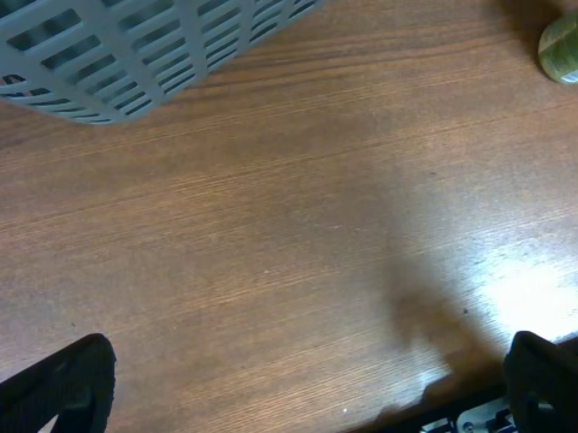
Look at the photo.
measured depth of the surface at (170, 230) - 340 mm
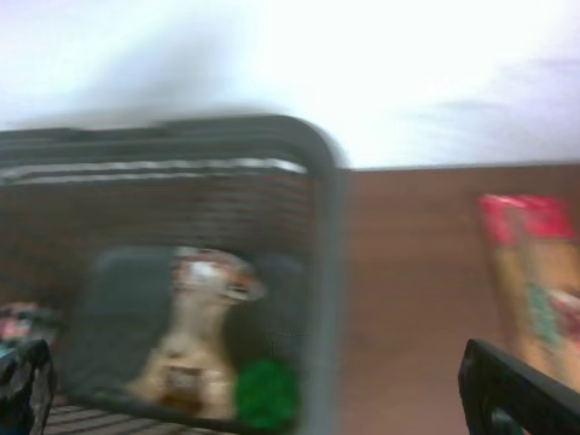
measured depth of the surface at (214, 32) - 405 mm
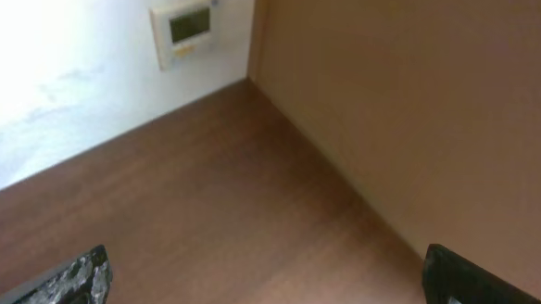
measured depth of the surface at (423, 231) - 556 mm
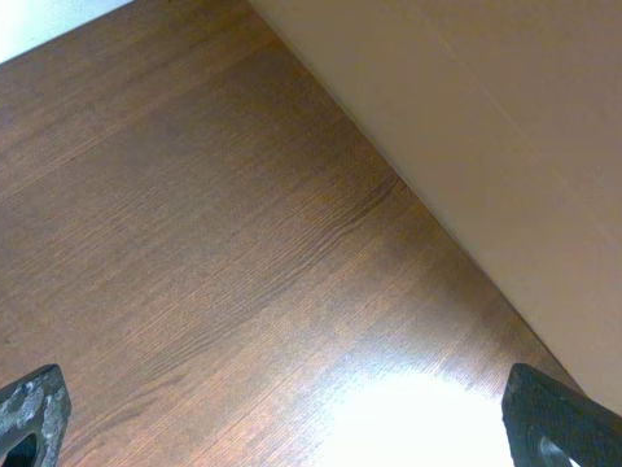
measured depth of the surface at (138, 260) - 461 mm
